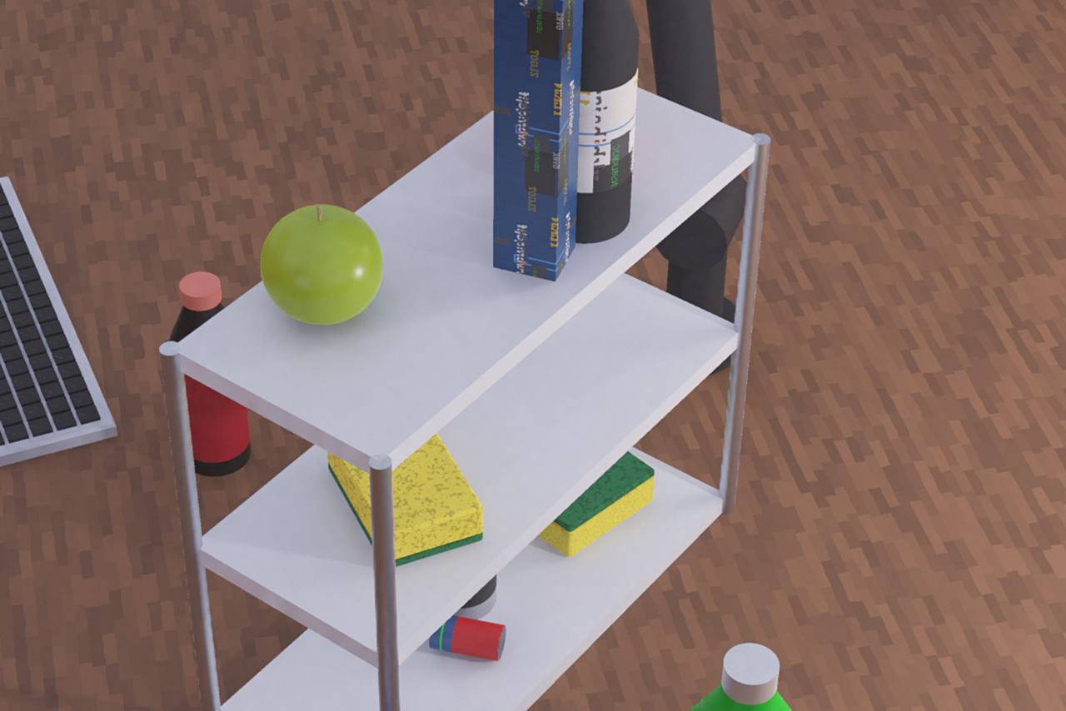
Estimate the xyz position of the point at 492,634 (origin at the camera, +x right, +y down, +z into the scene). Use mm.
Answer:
(-28, 195, 1641)

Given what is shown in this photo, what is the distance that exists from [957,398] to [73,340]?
2.364 ft

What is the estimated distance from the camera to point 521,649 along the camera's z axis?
5.461 feet

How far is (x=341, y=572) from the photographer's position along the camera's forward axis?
149.1 cm

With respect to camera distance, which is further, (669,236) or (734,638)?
(669,236)

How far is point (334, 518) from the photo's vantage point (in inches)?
60.16

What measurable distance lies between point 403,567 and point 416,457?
3.02 inches

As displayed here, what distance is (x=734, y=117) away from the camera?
7.212 feet

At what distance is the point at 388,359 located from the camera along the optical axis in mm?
1396

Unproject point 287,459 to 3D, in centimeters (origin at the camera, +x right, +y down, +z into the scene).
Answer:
(-19.2, 8.1, 183.3)

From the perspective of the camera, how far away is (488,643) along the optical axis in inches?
64.57

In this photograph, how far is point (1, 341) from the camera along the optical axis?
1910 millimetres

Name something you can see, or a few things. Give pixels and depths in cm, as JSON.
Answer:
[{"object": "battery", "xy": [470, 638], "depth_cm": 164.2}]

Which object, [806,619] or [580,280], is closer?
[580,280]

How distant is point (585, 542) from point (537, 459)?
0.182m

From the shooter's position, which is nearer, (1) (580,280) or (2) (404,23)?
(1) (580,280)

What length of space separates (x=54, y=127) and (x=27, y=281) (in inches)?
9.79

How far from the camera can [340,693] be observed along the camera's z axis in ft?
5.351
